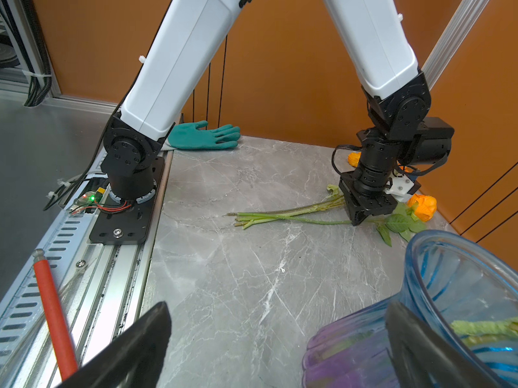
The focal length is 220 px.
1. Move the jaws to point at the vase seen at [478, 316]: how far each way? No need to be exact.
146 mm to the right, 61 mm down
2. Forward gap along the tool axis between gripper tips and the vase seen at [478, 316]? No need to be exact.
roughly 43 mm
